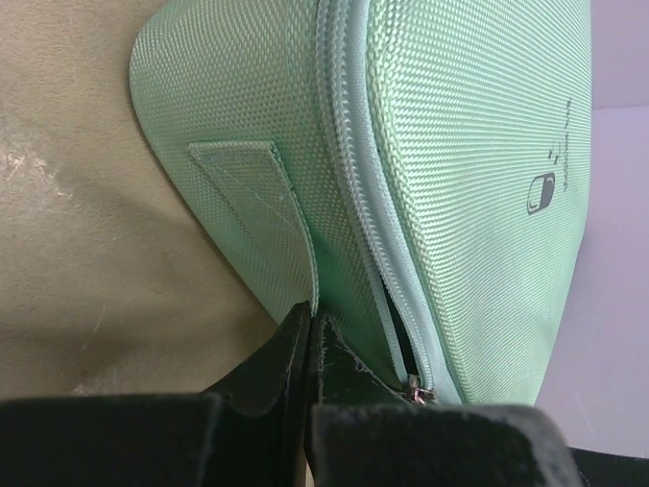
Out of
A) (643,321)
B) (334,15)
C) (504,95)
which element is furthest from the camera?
(643,321)

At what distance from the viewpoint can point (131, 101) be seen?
13.0 centimetres

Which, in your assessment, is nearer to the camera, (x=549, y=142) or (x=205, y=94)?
(x=205, y=94)

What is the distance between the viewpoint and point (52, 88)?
0.114 m

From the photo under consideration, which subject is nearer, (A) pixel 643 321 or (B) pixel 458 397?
(B) pixel 458 397

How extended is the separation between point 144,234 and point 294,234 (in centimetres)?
5.6

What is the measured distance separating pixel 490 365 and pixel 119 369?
0.133m

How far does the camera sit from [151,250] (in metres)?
0.141

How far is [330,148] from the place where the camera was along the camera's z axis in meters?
0.090

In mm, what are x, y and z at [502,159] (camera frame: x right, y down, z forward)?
(61, -29, 138)

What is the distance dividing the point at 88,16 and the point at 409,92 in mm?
97

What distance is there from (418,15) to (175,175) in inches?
3.54

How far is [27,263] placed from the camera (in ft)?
0.372

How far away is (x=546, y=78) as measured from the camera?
0.529 feet

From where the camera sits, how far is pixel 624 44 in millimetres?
600

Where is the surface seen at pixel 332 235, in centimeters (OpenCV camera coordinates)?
(0.2, -0.2, 10.9)

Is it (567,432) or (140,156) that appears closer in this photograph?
(140,156)

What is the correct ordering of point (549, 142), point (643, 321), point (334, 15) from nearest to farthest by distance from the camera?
point (334, 15) → point (549, 142) → point (643, 321)

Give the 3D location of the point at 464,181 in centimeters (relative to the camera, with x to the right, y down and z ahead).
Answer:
(4.1, -1.8, 11.7)

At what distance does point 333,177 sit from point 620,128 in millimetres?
833

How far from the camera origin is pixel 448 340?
0.121m

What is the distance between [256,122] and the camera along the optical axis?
100 millimetres
